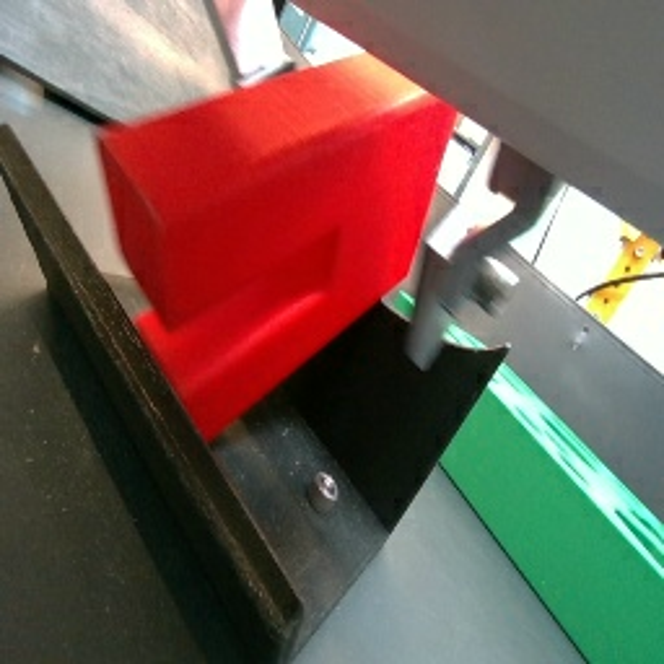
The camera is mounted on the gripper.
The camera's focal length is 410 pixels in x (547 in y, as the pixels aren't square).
Which is farther away in this picture, pixel <561, 411> or the red block located at <271, 221>? -> pixel <561, 411>
Pick the nearer of pixel <76, 37> and pixel <16, 372>. -> pixel <16, 372>
What's the depth of pixel <71, 276> in this frame? In cm, please. Just the number. -> 8.5
Say the depth of pixel <276, 107>. In cm, please. Just the number. -> 9.3
Determine whether pixel <281, 359> is positioned farther from the camera than pixel <545, 460>. -> No.
Now find how far pixel <281, 359> is from the red block located at <271, 221>. In cm, please. Just the number. -> 4.5
